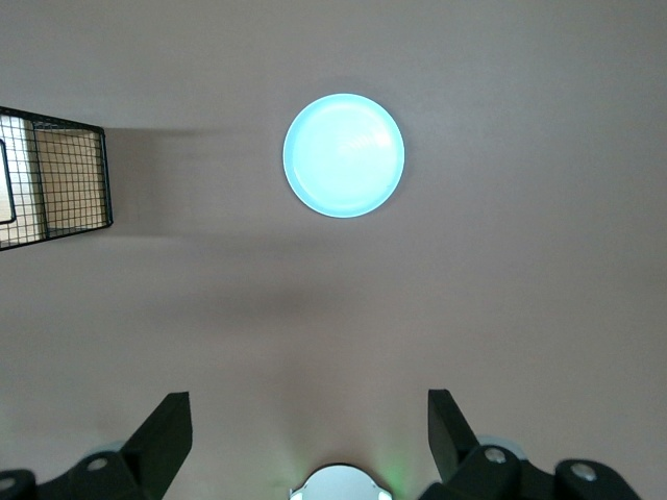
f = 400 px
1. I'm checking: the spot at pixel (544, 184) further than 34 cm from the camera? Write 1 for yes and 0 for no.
1
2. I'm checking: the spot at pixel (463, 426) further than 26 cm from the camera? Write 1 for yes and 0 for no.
0
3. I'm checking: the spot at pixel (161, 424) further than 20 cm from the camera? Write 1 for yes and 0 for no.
0
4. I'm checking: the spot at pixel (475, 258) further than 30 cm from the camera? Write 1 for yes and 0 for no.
1
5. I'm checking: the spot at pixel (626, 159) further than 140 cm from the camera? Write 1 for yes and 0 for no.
0
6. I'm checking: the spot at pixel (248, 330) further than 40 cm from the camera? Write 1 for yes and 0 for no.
1
